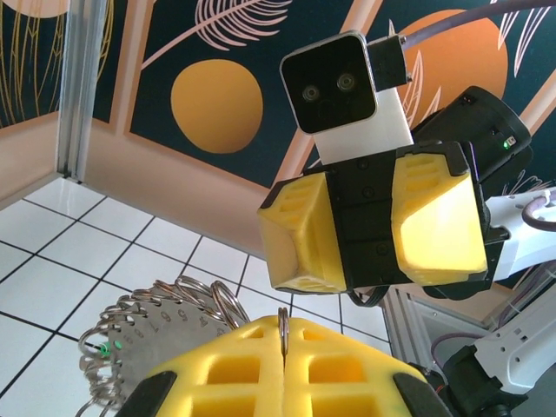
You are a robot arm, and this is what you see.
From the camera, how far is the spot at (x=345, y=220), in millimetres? Somewhere near 185 millimetres.
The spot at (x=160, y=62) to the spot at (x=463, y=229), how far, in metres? It's about 0.639 metres.
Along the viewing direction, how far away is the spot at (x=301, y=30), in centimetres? The depth is 57.2 centimetres.
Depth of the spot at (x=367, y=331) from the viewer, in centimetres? I'd estimate 64.3 centimetres.
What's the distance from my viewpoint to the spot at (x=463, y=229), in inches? It's about 4.4 inches away.
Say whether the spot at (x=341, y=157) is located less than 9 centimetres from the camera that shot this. no
